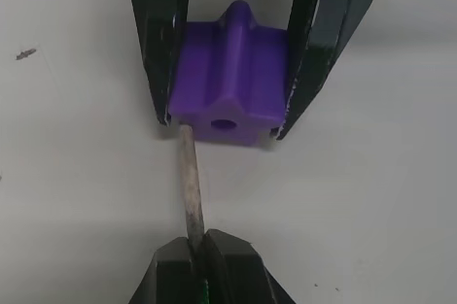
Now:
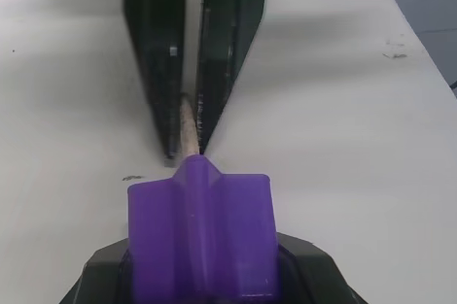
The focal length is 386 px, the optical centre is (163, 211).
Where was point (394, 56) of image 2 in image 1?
out of view
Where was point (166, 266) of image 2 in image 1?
[209, 93]
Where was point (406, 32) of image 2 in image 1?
out of view
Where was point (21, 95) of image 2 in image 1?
out of view
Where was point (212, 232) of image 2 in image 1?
[249, 71]
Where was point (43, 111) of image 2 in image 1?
out of view
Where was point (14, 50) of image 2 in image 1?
out of view
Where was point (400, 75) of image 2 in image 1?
out of view
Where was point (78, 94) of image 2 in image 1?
out of view
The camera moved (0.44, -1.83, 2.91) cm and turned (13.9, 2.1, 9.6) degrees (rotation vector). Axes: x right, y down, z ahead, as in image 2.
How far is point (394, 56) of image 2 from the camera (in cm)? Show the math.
In image 1: out of view, so can't triangulate
Depth ≈ 12.6 cm
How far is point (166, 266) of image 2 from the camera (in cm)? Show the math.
In image 1: (209, 93)
Lens distortion: small
With the camera's turn undone = (209, 93) rotated by (-13.9, -2.1, -9.6) degrees = (181, 185)
Disparity in y = 185 − 266 = -81 px
Pixels from centre = 185 − 211 = -26 px
Depth = (focal length × move down − pixels from centre × move ahead) ÷ disparity = (386 × (-1.83) − (-26) × 2.91) ÷ (-81) = (-706.38 − (-75.66)) ÷ (-81) = -630.72 ÷ (-81) = 7.8 cm
